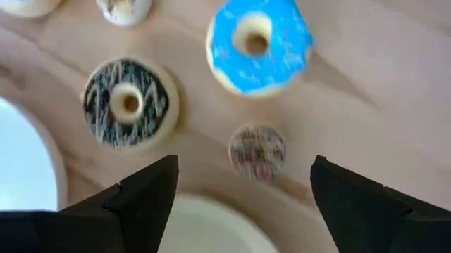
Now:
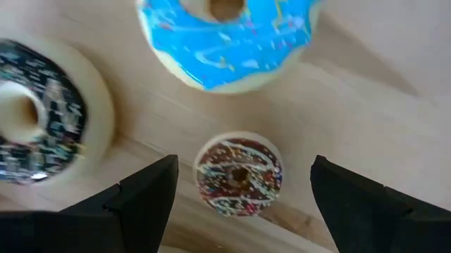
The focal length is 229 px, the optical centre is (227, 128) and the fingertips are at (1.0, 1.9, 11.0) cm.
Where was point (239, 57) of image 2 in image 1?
[263, 75]
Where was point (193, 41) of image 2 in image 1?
[237, 65]
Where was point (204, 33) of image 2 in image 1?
[244, 61]
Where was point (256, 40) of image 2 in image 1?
[273, 66]
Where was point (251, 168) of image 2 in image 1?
[266, 146]
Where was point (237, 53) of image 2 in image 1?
[262, 73]
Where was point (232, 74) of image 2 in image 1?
[259, 84]
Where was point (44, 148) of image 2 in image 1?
[139, 125]
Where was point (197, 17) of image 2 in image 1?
[240, 52]
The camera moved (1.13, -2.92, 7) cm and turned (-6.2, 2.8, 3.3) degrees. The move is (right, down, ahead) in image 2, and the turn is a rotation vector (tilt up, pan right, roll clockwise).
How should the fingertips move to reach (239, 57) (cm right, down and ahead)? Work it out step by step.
Match in image 1: (263, 75)
Lens distortion: small
With the camera's turn undone = (263, 75) rotated by (6.2, -2.8, -3.3) degrees = (249, 47)
Parallax in x = 249 − 239 = 10 px
Pixels from centre = 249 − 227 = 22 px
Depth = (focal length × move right − pixels from centre × move ahead) ÷ parallax = (229 × 1.13 − 22 × 7) ÷ 10 = (258.77 − 154) ÷ 10 = 104.77 ÷ 10 = 10.5 cm
Right of the camera = (x − centre x) × depth ÷ focal length = (239 − 227) × 10.5 ÷ 229 = 0.6 cm
Down from the camera = (y − centre y) × depth ÷ focal length = (57 − 128) × 10.5 ÷ 229 = -3.3 cm
From the fingertips = (right, down, depth) − fingertips = (0.6, -3.3, 10.5) − (1.0, 1.9, 11.0) = (-0.4, -5.2, -0.5) cm
If I closed now, would that point be between the fingertips? no
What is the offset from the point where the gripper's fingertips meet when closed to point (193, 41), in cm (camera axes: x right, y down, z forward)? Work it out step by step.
Match in image 1: (237, 65)
Lens distortion: small
With the camera's turn undone = (237, 65) rotated by (6.2, -2.8, -3.3) degrees = (221, 37)
Parallax in x = 221 − 193 = 28 px
Pixels from centre = 221 − 227 = -6 px
Depth = (focal length × move right − pixels from centre × move ahead) ÷ parallax = (229 × 1.13 − (-6) × 7) ÷ 28 = (258.77 − (-42)) ÷ 28 = 300.77 ÷ 28 = 10.7 cm
Right of the camera = (x − centre x) × depth ÷ focal length = (193 − 227) × 10.7 ÷ 229 = -1.6 cm
Down from the camera = (y − centre y) × depth ÷ focal length = (41 − 128) × 10.7 ÷ 229 = -4.1 cm
From the fingertips = (right, down, depth) − fingertips = (-1.6, -4.1, 10.7) − (1.0, 1.9, 11.0) = (-2.6, -6.0, -0.3) cm
If I closed now, would that point be between the fingertips? no
